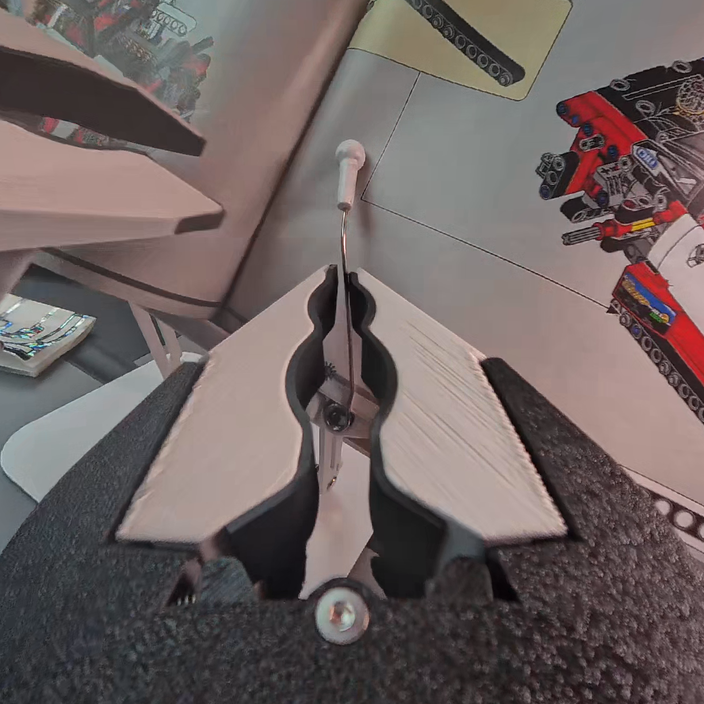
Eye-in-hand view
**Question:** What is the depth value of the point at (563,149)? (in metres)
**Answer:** Approximately 0.144 metres.

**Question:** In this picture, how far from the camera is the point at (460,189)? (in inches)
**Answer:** 6.0 inches.

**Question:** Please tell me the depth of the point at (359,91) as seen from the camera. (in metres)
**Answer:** The depth is 0.159 metres.

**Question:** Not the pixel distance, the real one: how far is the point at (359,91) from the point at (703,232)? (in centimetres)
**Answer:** Looks like 12.0 centimetres.

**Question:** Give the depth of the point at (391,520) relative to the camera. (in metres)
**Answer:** Depth: 0.075 metres.

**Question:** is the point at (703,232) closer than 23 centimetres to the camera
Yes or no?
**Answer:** Yes.

